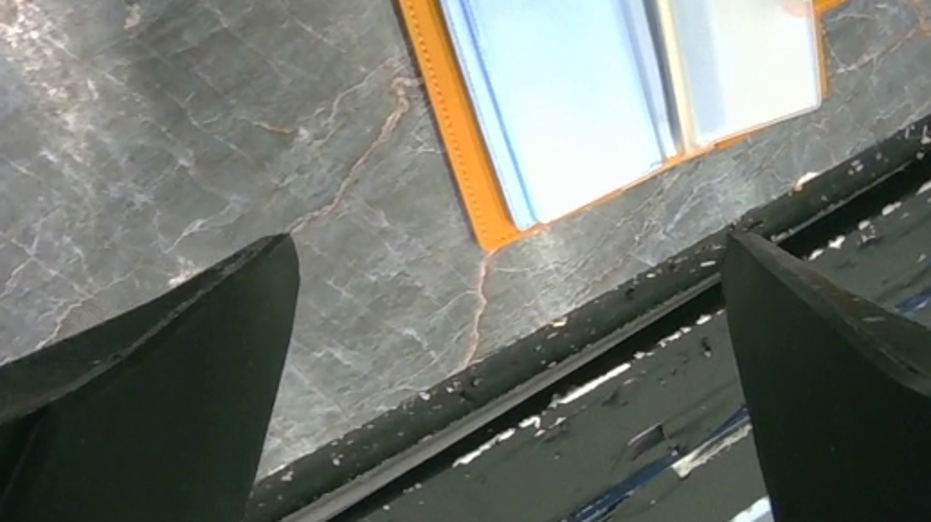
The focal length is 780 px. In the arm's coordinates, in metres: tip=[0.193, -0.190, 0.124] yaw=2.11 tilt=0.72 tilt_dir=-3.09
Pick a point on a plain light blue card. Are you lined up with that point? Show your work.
Plain light blue card: at (560, 72)
Spot straight below the gripper: (375, 127)
Offset right in the image ≈ 0.061 m
Offset up in the image ≈ 0.016 m
Image right, in the arm's axes = (cos(yaw), sin(yaw)) = (cos(2.11), sin(2.11)) = (-0.513, 0.858)
Image up, in the arm's axes = (-sin(yaw), cos(yaw)) = (-0.858, -0.513)
Move = offset right · image right + offset up · image up = 0.061 · (-0.513, 0.858) + 0.016 · (-0.858, -0.513) = (-0.045, 0.044) m
New position = tip + move = (0.193, -0.190) + (-0.045, 0.044) = (0.148, -0.146) m
Length of the move = √((-0.045)² + 0.044²) = 0.063 m
Lined up (within 0.02 m)? 0.063 ≥ 0.02, so no
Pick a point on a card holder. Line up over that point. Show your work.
Card holder: at (452, 89)
Spot straight below the gripper: (375, 127)
Offset right in the image ≈ 0.025 m
Offset up in the image ≈ 0.012 m
Image right, in the arm's axes = (cos(yaw), sin(yaw)) = (cos(2.11), sin(2.11)) = (-0.513, 0.858)
Image up, in the arm's axes = (-sin(yaw), cos(yaw)) = (-0.858, -0.513)
Move = offset right · image right + offset up · image up = 0.025 · (-0.513, 0.858) + 0.012 · (-0.858, -0.513) = (-0.023, 0.015) m
New position = tip + move = (0.193, -0.190) + (-0.023, 0.015) = (0.170, -0.175) m
Length of the move = √((-0.023)² + 0.015²) = 0.027 m
Lined up already (within 0.02 m)? 0.027 ≥ 0.02, so no
